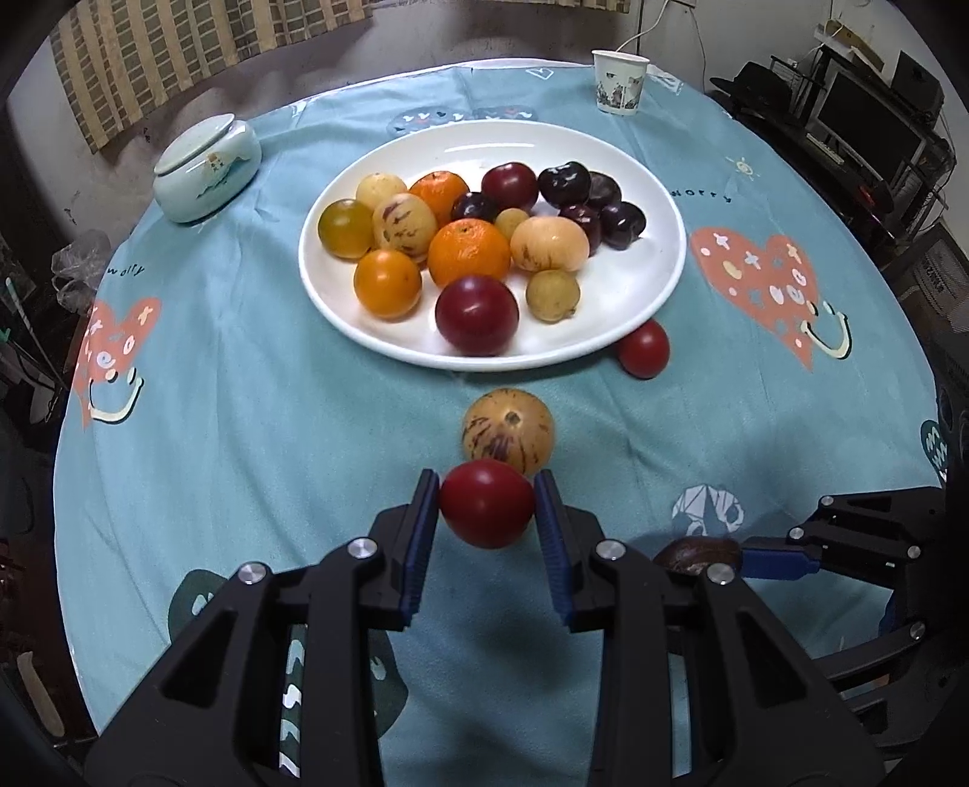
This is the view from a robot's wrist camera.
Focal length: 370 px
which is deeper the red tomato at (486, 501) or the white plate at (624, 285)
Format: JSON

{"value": "white plate"}

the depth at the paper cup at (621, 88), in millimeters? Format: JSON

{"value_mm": 317}

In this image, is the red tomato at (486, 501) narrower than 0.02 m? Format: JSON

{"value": false}

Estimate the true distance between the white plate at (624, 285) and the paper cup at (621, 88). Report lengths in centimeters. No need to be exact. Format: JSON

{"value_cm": 32}

